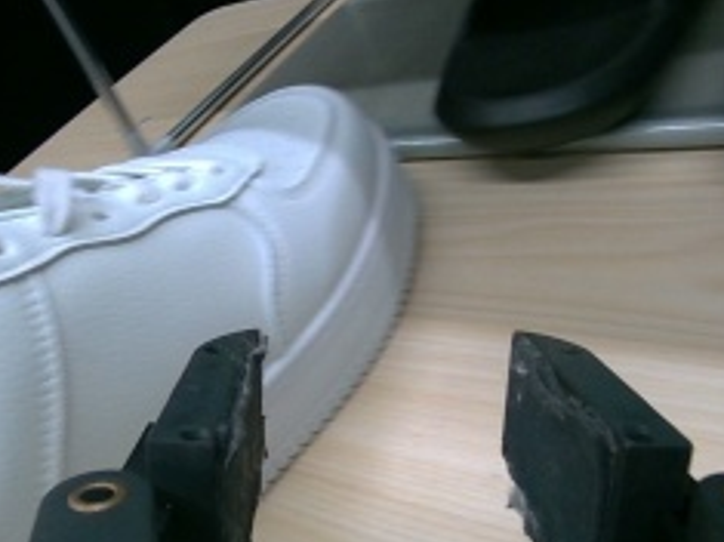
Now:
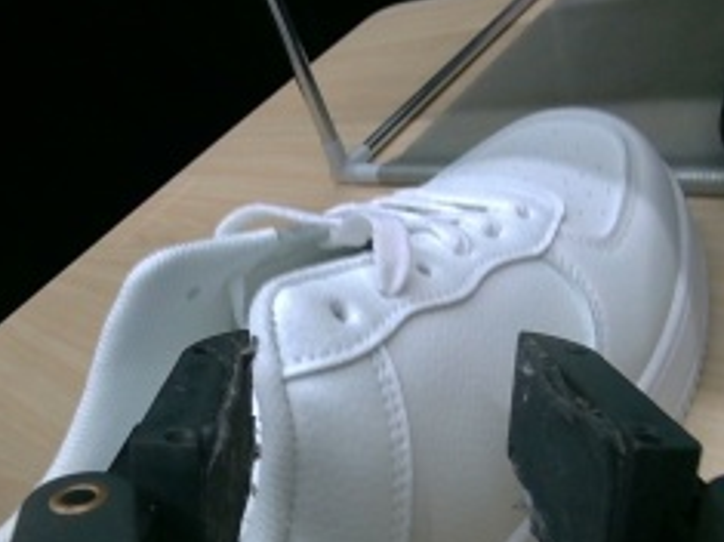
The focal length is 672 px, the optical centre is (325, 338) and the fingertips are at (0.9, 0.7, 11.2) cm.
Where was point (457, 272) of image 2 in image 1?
[132, 217]
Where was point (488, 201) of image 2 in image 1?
[194, 163]
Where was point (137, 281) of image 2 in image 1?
out of view
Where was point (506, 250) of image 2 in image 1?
[188, 200]
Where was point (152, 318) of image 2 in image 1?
out of view
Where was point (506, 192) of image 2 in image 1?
[215, 155]
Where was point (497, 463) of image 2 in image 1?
[167, 372]
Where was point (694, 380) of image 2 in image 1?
[394, 309]
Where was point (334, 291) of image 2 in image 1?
out of view
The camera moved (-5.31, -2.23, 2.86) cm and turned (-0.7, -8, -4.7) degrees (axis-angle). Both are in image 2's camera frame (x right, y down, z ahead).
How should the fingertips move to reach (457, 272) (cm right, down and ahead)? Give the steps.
Same point in image 1: (132, 217)
Lens distortion: small
With the camera's turn undone = (132, 217) rotated by (0.7, 8, 4.7) degrees = (240, 201)
Parallax in x = 240 - 457 = -217 px
Pixels from centre = 240 - 325 = -85 px
Depth = (focal length × move right - pixels from centre × move ahead) / parallax = (672 × (-5.31) - (-85) × 2.86) / (-217) = (-3568.32 - (-243.1)) / (-217) = -3325.22 / (-217) = 15.3 cm
Right of the camera = (x - centre x) × depth / focal length = (457 - 325) × 15.3 / 672 = 3.0 cm
Down from the camera = (y - centre y) × depth / focal length = (272 - 338) × 15.3 / 672 = -1.5 cm
Offset = (right, down, depth) - fingertips = (3.0, -1.5, 15.3) - (0.9, 0.7, 11.2) = (2.1, -2.2, 4.1) cm
Would the fingertips close on that exact spot? no
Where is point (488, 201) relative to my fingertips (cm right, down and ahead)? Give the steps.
Same point in image 1: (194, 163)
Lens distortion: small
With the camera's turn undone = (194, 163) rotated by (0.7, 8, 4.7) degrees = (304, 151)
Parallax in x = 304 - 488 = -184 px
Pixels from centre = 304 - 325 = -21 px
Depth = (focal length × move right - pixels from centre × move ahead) / parallax = (672 × (-5.31) - (-21) × 2.86) / (-184) = (-3568.32 - (-60.06)) / (-184) = -3508.26 / (-184) = 19.1 cm
Right of the camera = (x - centre x) × depth / focal length = (488 - 325) × 19.1 / 672 = 4.6 cm
Down from the camera = (y - centre y) × depth / focal length = (201 - 338) × 19.1 / 672 = -3.9 cm
Offset = (right, down, depth) - fingertips = (4.6, -3.9, 19.1) - (0.9, 0.7, 11.2) = (3.7, -4.6, 7.9) cm
Would the fingertips close on that exact spot? no
